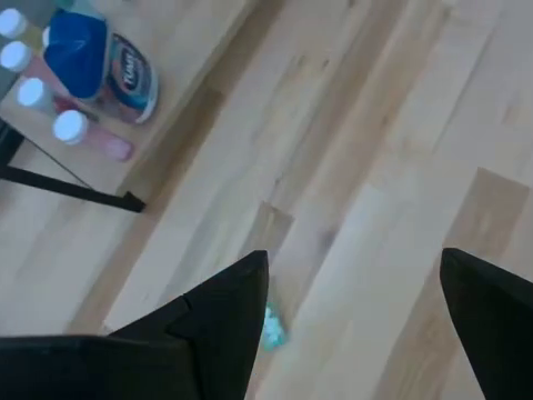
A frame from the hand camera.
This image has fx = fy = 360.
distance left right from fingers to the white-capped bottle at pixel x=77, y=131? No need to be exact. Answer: Something like 21 centimetres left.
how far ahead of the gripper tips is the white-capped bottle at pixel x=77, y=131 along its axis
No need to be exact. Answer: 19 centimetres.
